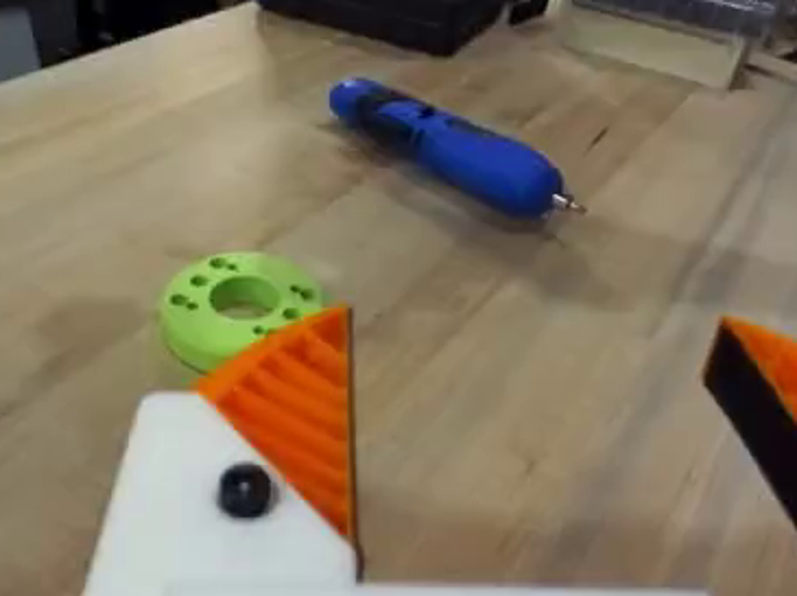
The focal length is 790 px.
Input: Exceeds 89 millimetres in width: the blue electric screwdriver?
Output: No.
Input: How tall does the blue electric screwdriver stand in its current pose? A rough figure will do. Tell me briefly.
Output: It's 43 millimetres tall.
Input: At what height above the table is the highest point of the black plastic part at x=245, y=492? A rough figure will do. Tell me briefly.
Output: It reaches 195 millimetres.
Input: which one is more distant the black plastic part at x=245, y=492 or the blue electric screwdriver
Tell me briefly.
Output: It would be the blue electric screwdriver.
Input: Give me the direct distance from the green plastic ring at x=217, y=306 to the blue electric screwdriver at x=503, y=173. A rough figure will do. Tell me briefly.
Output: I'd say 221 millimetres.
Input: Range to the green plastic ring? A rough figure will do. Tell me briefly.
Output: Roughly 440 millimetres.
